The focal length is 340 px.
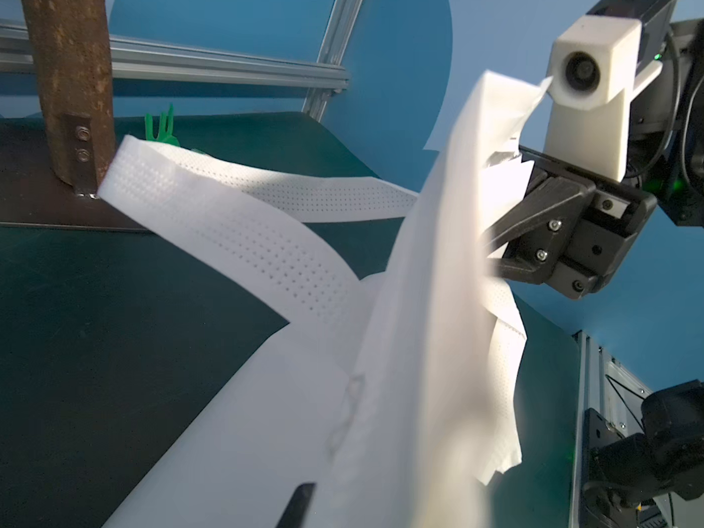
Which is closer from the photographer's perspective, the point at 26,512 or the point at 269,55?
the point at 26,512

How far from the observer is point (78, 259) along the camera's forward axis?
0.958 feet

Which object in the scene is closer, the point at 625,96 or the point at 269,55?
the point at 625,96

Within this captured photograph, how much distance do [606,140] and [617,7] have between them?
57 mm

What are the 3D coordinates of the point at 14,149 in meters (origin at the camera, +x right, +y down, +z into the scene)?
(-0.319, -0.101, 0.336)

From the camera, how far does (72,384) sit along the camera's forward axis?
0.757ft

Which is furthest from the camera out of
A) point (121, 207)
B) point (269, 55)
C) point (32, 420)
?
point (269, 55)

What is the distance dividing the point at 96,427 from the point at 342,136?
65.1 cm

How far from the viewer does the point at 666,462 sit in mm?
323

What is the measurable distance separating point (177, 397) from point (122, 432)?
39mm

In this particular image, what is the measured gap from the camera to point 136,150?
11.5 cm

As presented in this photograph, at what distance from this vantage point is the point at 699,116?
0.717 ft

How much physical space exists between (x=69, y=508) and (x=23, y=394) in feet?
0.252

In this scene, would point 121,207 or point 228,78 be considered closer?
point 121,207

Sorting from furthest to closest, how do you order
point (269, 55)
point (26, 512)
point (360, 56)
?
point (360, 56) → point (269, 55) → point (26, 512)

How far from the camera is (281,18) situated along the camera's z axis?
0.584 m

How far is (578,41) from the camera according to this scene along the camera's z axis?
0.167m

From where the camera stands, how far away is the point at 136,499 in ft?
0.659

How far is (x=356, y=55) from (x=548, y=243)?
1.991 ft

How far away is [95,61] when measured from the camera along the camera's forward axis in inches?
11.01

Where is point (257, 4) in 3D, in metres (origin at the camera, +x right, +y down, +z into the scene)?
(-0.140, -0.361, 0.540)

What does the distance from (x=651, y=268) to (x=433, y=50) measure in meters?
0.501

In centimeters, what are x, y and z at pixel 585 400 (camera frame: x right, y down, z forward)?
(35.3, 19.4, 48.5)
